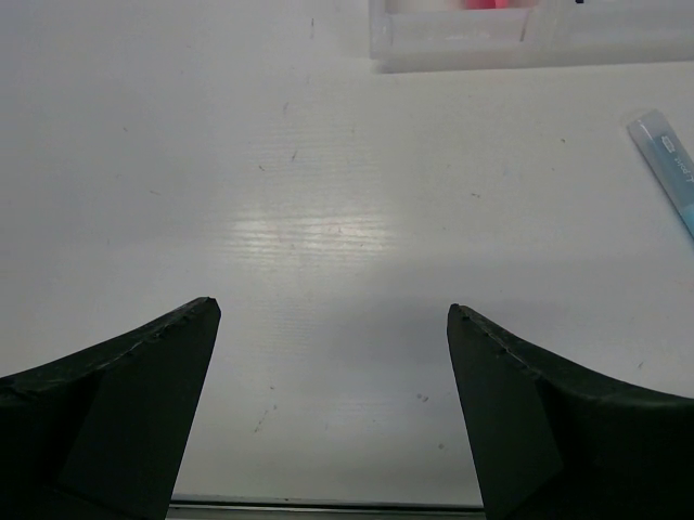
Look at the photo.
Question: What's the distance to the spot at (x=113, y=100) from the camera position, in centimetres?
Answer: ~34.1cm

Question: What's the z-distance of the spot at (x=460, y=372) from the camera, in centimetres?
Answer: ~13.2cm

Question: I need to know: is the spot at (x=1, y=319) over 15cm from the camera?
Answer: yes

Question: From where this photo was taken, how far away is the spot at (x=641, y=239), in centimetres?
Answer: ~31.4cm

Question: Find the distance between the spot at (x=632, y=238) and the camera. Report lengths in centimetres.
Answer: ~31.5cm

Question: how far is it the spot at (x=632, y=238) to the spot at (x=220, y=66)
Report lengths in centimetres.
Answer: ~34.3cm

Question: Looking at this photo, what's the depth of the spot at (x=256, y=268), in centimetres?
Answer: ~33.4cm

Question: Give me the range from the camera to the spot at (x=220, y=66). Report lengths in centimetres.
Answer: ~33.5cm

